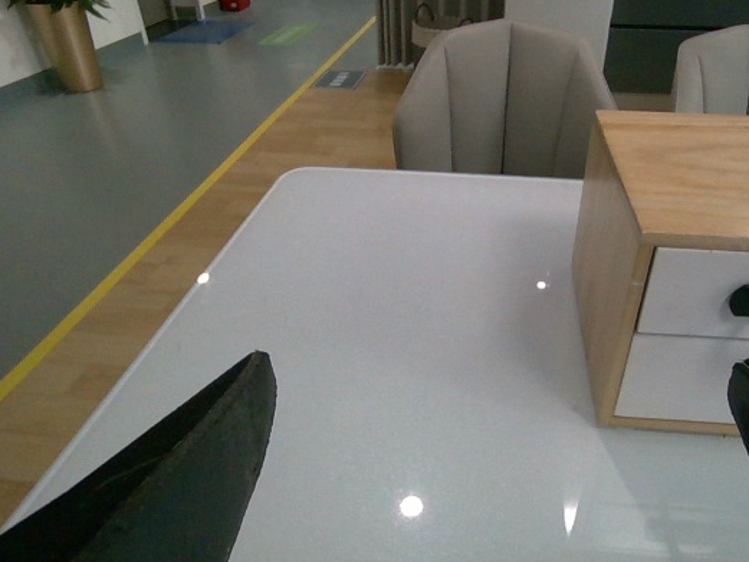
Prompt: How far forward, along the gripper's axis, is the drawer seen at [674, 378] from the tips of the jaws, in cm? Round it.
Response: 28 centimetres

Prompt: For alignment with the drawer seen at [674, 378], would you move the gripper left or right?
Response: right

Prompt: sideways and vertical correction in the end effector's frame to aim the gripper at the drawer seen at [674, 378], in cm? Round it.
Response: 18 centimetres right, 25 centimetres down

